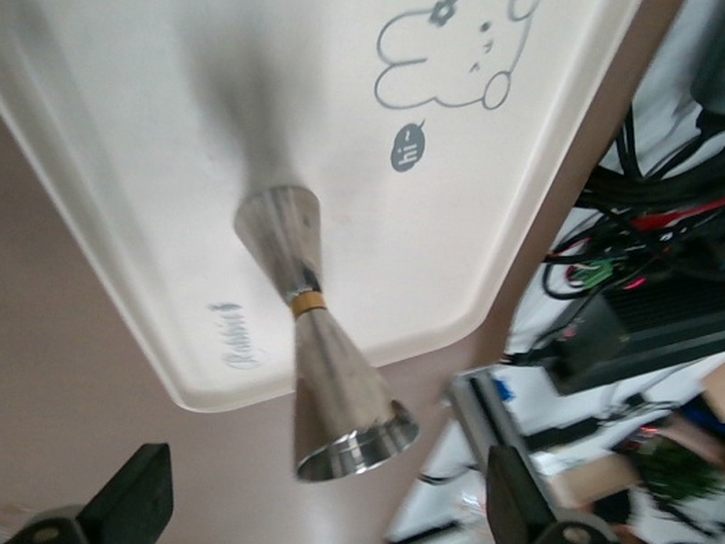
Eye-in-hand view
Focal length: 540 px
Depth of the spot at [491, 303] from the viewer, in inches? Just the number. 16.1
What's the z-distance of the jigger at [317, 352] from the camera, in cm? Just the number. 19.0
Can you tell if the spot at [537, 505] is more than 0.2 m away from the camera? No
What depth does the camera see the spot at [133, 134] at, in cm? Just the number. 18.9
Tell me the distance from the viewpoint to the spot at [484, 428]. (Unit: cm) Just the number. 49.5
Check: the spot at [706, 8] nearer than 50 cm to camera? Yes
